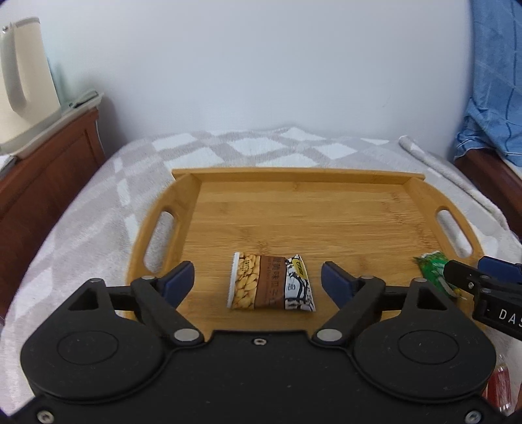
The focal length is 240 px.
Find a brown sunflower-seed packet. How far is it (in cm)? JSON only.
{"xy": [261, 280], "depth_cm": 19.7}
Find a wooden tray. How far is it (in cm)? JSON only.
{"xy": [367, 221], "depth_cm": 26.6}
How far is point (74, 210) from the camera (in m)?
0.33
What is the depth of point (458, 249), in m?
0.23
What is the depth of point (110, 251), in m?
0.25
